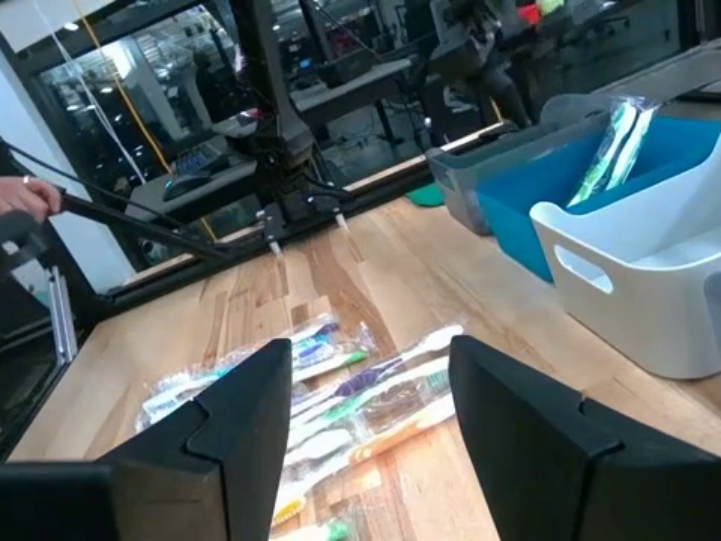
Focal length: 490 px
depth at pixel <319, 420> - 0.36 meters.
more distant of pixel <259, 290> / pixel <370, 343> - Pixel <259, 290>.
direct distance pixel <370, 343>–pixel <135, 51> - 3.69 meters.
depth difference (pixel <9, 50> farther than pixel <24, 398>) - 2.71 meters.
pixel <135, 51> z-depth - 3.34 meters.
